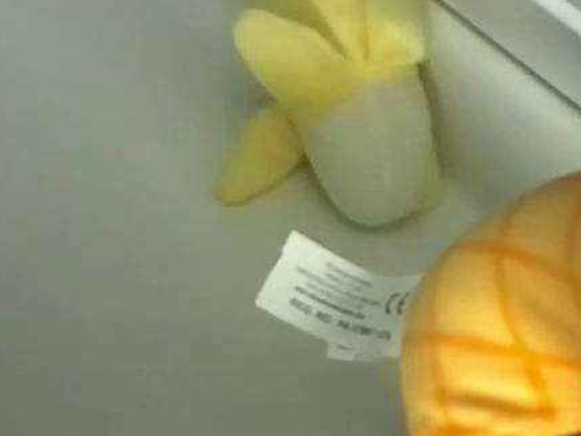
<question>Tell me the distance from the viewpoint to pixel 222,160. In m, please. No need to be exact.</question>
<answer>0.43 m.</answer>
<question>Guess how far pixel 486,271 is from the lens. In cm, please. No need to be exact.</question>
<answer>18 cm.</answer>
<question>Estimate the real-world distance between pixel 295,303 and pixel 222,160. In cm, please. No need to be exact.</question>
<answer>8 cm.</answer>
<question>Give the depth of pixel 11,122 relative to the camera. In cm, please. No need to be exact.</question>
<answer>43 cm.</answer>
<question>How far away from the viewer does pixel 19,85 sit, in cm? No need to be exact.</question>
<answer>44 cm.</answer>
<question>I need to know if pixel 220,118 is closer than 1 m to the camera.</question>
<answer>Yes.</answer>
